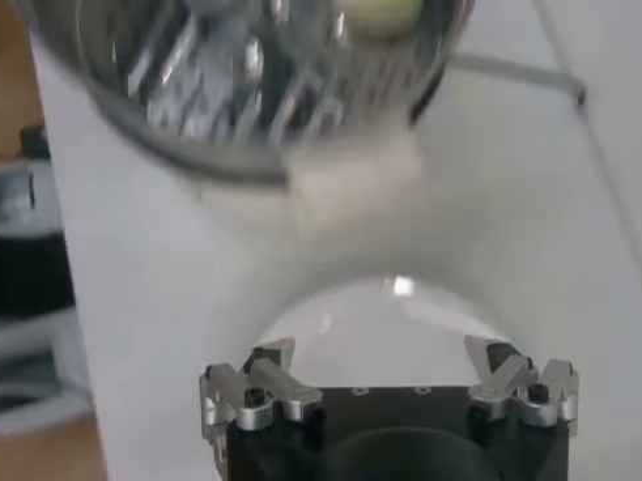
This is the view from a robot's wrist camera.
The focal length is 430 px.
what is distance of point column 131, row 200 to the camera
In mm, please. ~466 millimeters.
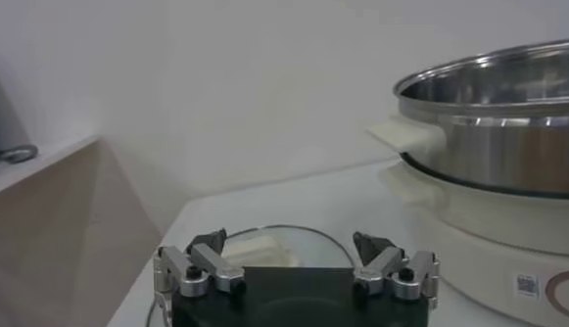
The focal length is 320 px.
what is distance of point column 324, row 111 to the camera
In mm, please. ~693 millimeters.
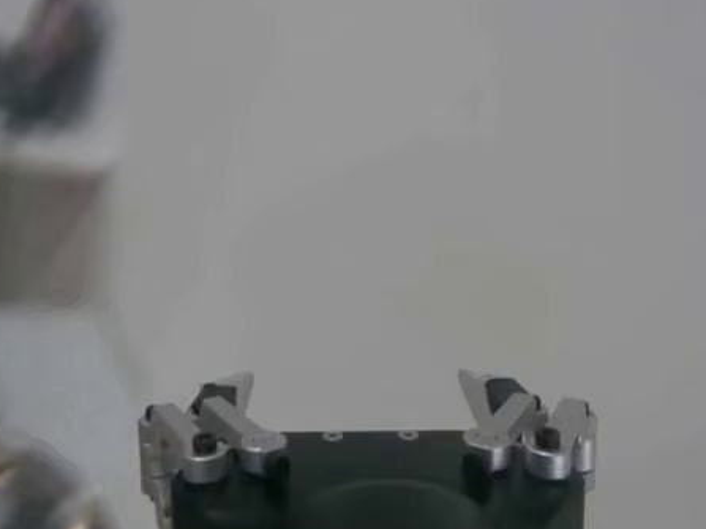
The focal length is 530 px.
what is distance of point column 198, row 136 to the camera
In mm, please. ~727 millimeters.
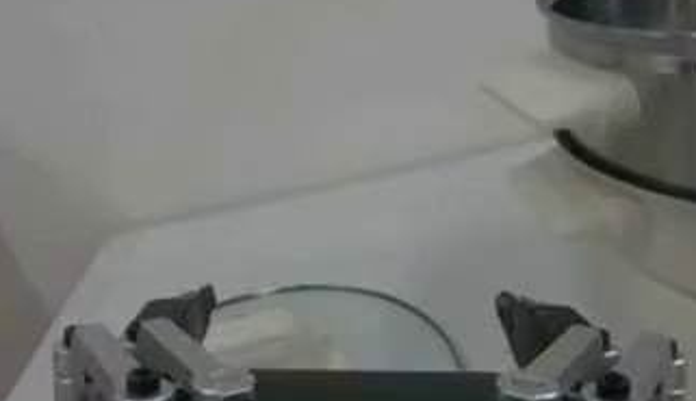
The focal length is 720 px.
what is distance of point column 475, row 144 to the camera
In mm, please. ~746 millimeters.
